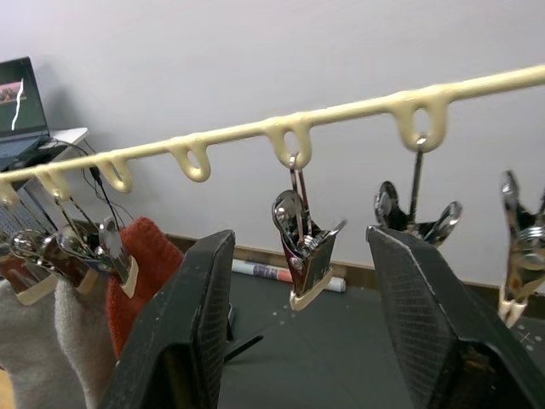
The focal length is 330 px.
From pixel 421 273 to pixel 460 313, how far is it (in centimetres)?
1.1

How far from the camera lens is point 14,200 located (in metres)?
0.193

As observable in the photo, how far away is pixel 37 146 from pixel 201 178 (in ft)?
3.516

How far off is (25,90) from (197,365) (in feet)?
4.106

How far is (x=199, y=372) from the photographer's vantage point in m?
0.063

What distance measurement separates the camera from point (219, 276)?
0.080 meters

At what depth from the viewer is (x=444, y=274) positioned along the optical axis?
71mm

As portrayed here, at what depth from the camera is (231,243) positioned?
10.0cm

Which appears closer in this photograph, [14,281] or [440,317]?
[440,317]

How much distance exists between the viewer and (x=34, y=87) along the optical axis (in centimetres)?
100.1

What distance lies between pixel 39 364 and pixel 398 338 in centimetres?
22.9

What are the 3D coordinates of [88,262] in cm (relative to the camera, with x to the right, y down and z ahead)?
(-9.0, 2.9, 16.1)

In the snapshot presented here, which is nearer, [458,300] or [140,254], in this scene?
[458,300]

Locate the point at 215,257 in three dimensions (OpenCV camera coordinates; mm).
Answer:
(-14, 13, 81)

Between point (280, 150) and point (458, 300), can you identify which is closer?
point (458, 300)

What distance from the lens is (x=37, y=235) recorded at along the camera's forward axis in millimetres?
165

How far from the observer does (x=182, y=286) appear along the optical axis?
7.2 centimetres

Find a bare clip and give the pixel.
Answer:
(302,247)
